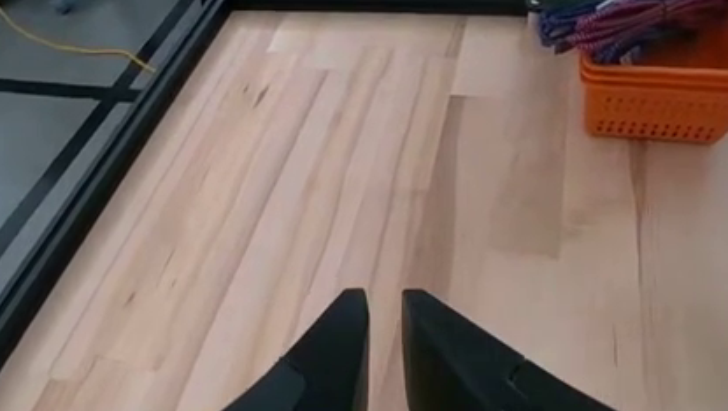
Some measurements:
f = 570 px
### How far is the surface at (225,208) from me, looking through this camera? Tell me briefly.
The surface at (225,208) lies at roughly 42.7 centimetres from the camera.

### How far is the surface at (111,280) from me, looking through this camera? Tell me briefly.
The surface at (111,280) lies at roughly 39.5 centimetres from the camera.

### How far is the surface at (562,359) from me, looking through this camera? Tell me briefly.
The surface at (562,359) lies at roughly 32.7 centimetres from the camera.

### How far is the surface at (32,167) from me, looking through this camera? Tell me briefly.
The surface at (32,167) lies at roughly 187.4 centimetres from the camera.

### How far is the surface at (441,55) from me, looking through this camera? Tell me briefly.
The surface at (441,55) lies at roughly 51.5 centimetres from the camera.

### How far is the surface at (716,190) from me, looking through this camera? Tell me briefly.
The surface at (716,190) lies at roughly 39.0 centimetres from the camera.

